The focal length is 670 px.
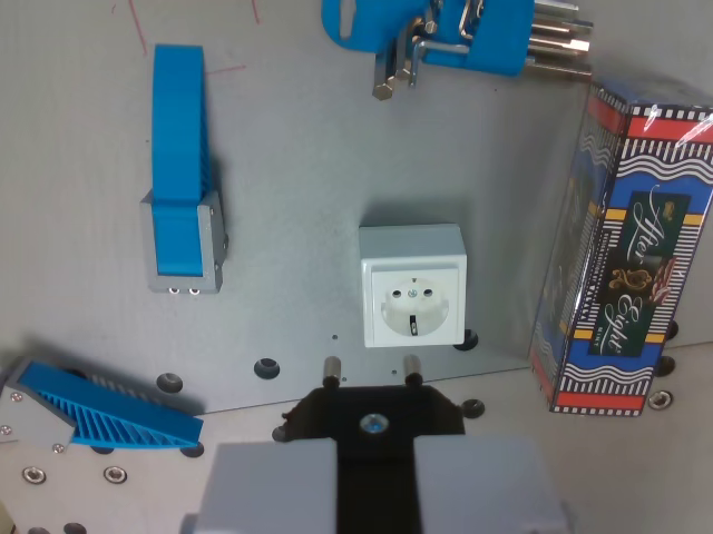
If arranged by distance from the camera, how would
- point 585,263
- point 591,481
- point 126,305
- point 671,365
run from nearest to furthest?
point 585,263, point 126,305, point 671,365, point 591,481

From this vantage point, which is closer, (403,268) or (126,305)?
(403,268)

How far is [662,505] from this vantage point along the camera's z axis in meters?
0.548

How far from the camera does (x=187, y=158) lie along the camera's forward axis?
14.80 inches

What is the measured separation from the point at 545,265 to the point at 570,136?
0.085 m

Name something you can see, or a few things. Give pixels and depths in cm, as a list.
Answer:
- ribbed blue wedge (106,409): 45.0 cm
- tall patterned box (626,251): 37.1 cm
- grey bracket (210,247): 38.6 cm

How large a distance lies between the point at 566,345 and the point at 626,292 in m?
0.046

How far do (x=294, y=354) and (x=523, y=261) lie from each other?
167 mm

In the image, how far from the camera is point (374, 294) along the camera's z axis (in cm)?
39.3

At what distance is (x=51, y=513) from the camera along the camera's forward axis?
0.529m

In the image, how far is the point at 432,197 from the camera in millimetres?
417

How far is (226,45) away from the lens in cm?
37.3

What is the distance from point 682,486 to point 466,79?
1.231 feet

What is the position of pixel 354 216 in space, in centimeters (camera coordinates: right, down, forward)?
(-0.4, -3.6, 42.2)

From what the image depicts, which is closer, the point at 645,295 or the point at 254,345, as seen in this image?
the point at 645,295

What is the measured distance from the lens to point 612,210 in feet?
1.185

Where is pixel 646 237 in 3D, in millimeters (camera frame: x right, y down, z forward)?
(155, -19, 368)

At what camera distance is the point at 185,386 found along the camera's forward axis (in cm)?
47.8
